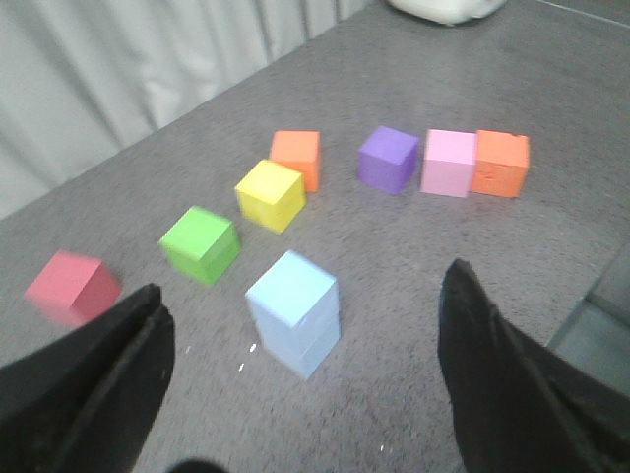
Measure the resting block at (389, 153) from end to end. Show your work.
Real size: about 8.1 cm
Opposite edges: (378, 187), (397, 130)
Size in the image = sqrt((397 - 378)^2 + (187 - 130)^2) = 60 px
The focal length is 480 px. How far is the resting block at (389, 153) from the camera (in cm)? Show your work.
Distance = focal length * real size / size in the image = 480 * 8.1 / 60 = 64.8 cm
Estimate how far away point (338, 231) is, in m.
0.629
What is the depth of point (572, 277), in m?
0.562
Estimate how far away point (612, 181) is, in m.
0.652
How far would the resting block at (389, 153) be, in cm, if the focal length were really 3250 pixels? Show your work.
Distance = focal length * real size / size in the image = 3250 * 8.1 / 60 = 438.8 cm
